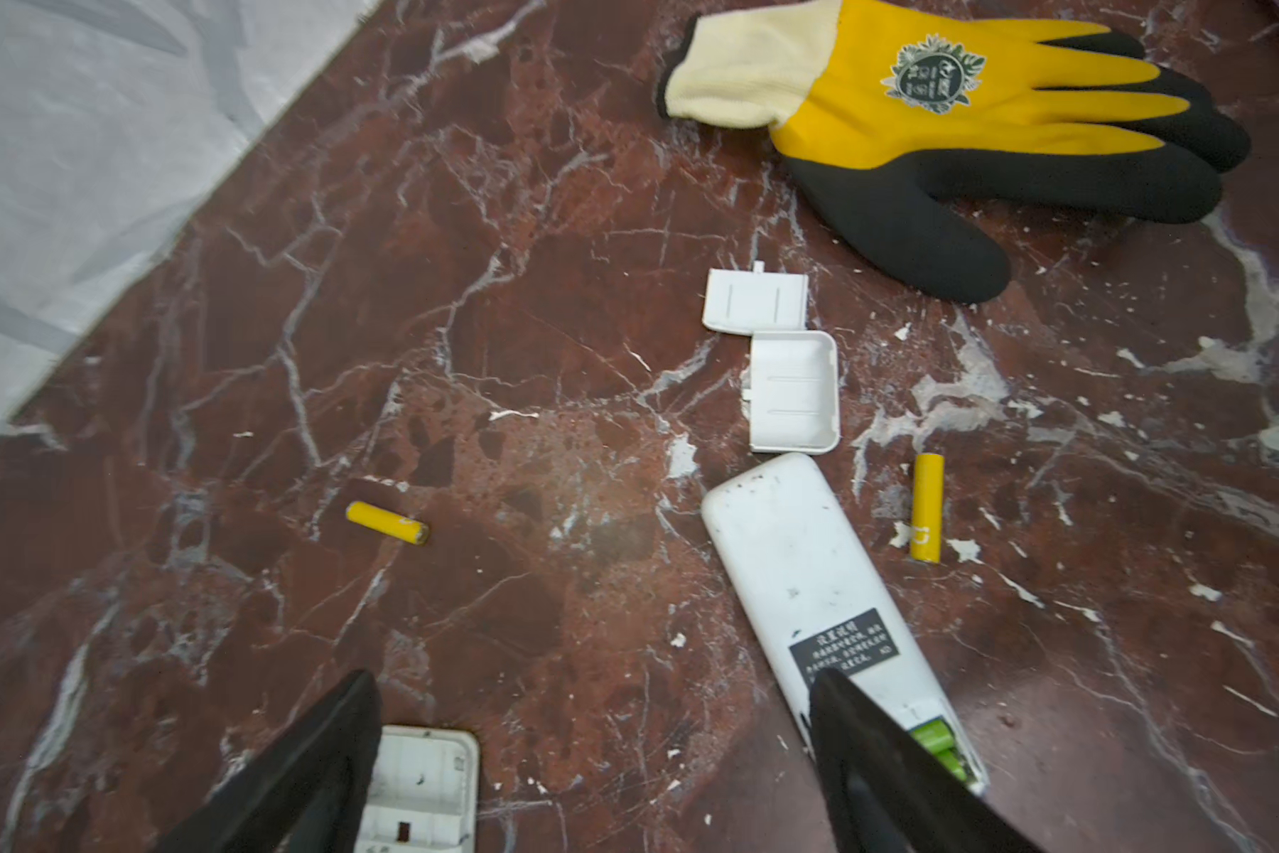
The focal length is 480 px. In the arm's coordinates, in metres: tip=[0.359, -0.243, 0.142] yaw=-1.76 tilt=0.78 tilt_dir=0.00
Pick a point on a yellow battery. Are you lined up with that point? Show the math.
Yellow battery: at (362, 513)
Going straight down, the gripper lands at: (645, 634)
Error right in the picture: about -0.145 m
Error up in the picture: about 0.055 m
Picture right, in the arm's axes = (cos(yaw), sin(yaw)) = (cos(-1.76), sin(-1.76)) = (-0.188, -0.982)
Picture up, in the arm's axes = (-sin(yaw), cos(yaw)) = (0.982, -0.188)
Move = error right * picture right + error up * picture up = -0.145 * (-0.188, -0.982) + 0.055 * (0.982, -0.188) = (0.081, 0.132) m
New position = tip + move = (0.359, -0.243) + (0.081, 0.132) = (0.440, -0.111) m
Length of the move = sqrt(0.081^2 + 0.132^2) = 0.155 m
Lined up (within 0.02 m)? 0.155 >= 0.02, so no
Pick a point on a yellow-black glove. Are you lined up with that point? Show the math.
Yellow-black glove: at (911, 108)
Going straight down, the gripper lands at: (645, 634)
Error right in the picture: about 0.136 m
Error up in the picture: about 0.216 m
Picture right, in the arm's axes = (cos(yaw), sin(yaw)) = (cos(-1.76), sin(-1.76)) = (-0.188, -0.982)
Picture up, in the arm's axes = (-sin(yaw), cos(yaw)) = (0.982, -0.188)
Move = error right * picture right + error up * picture up = 0.136 * (-0.188, -0.982) + 0.216 * (0.982, -0.188) = (0.187, -0.174) m
New position = tip + move = (0.359, -0.243) + (0.187, -0.174) = (0.546, -0.417) m
Length of the move = sqrt(0.187^2 + (-0.174)^2) = 0.255 m
Lined up (within 0.02 m)? 0.255 >= 0.02, so no
